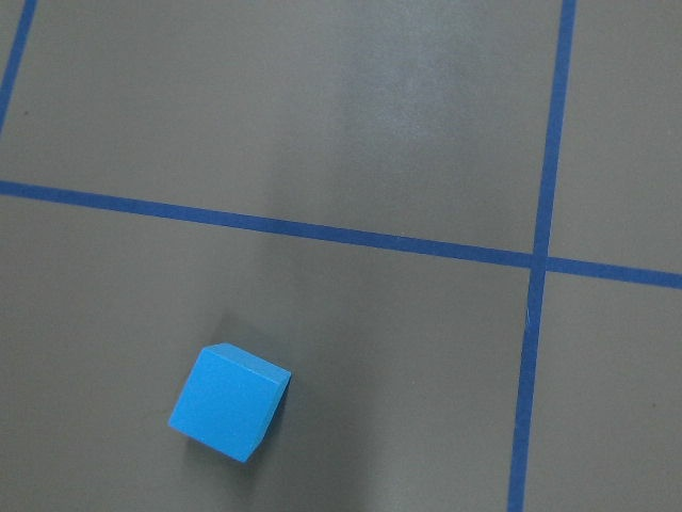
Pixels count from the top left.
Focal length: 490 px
what's the real distance the surface at (78, 111) to the surface at (390, 287)
(Unit: centimetres)
Around 26.3 centimetres.

Please report the distance between the lens and the surface at (214, 118). (Unit: centimetres)
Somewhere near 35.7 centimetres.

What's the camera depth reading for the surface at (523, 372), in centimetres?
It's roughly 32.8 centimetres from the lens.

Give me the depth of the surface at (78, 111). (Unit: centimetres)
Roughly 36.2 centimetres from the viewpoint.

If I'm looking through this camera, how far away is the surface at (424, 217), in centimetres?
Around 34.2 centimetres.

In three-dimensional space, how far apart are the surface at (523, 372) and the surface at (424, 217), in centimetres?
It's about 12.4 centimetres.

distance camera the surface at (390, 287)
(Unit: centimetres)
Somewhere near 33.8 centimetres.

